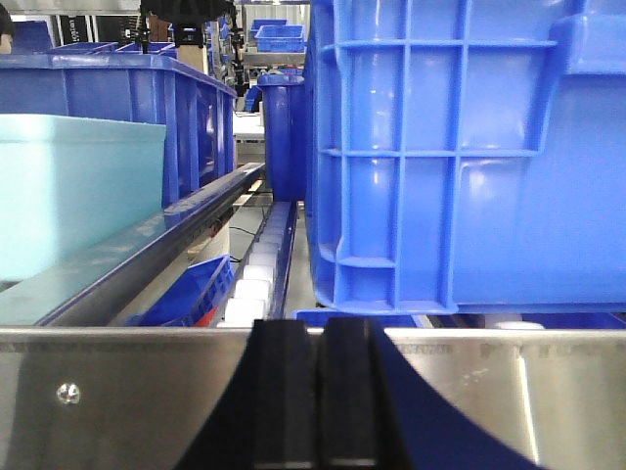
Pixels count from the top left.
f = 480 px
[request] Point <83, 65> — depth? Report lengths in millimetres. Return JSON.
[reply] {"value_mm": 520}
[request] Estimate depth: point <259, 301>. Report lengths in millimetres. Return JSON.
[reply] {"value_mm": 341}
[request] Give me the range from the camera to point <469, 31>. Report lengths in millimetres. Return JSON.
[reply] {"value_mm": 236}
